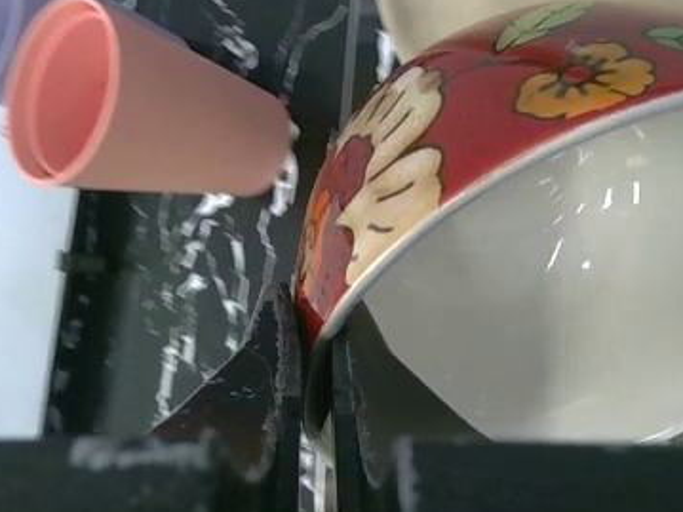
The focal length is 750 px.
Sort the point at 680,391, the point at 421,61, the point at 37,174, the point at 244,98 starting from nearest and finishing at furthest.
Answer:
the point at 421,61, the point at 680,391, the point at 37,174, the point at 244,98

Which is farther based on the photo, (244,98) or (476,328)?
(244,98)

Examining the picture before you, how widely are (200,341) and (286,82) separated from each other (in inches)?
6.23

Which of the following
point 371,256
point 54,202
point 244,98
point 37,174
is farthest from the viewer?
point 54,202

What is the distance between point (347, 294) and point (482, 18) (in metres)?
0.113

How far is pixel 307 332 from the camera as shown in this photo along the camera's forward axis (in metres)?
0.122

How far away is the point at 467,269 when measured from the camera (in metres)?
0.180

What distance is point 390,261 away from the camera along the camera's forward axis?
0.107 m

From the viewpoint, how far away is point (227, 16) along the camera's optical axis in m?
0.450

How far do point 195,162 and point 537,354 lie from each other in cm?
21.9

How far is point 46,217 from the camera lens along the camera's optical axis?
1.605 ft

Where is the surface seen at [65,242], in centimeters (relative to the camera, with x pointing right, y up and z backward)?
(-18.4, 0.9, -49.5)

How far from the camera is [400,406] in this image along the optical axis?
0.089 m

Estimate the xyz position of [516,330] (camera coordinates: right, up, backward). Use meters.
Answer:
(0.043, -0.018, -0.184)

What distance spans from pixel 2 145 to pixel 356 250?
1.418 ft

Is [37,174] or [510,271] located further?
[37,174]

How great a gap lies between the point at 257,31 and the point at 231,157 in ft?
0.335

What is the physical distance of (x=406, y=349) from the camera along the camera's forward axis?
0.172 metres

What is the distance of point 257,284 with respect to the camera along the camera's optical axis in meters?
0.416

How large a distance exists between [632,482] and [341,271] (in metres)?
0.082

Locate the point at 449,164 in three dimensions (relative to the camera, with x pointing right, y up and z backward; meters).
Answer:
(0.015, 0.013, -0.105)

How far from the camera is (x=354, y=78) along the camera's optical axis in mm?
386

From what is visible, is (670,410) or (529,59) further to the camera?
(670,410)
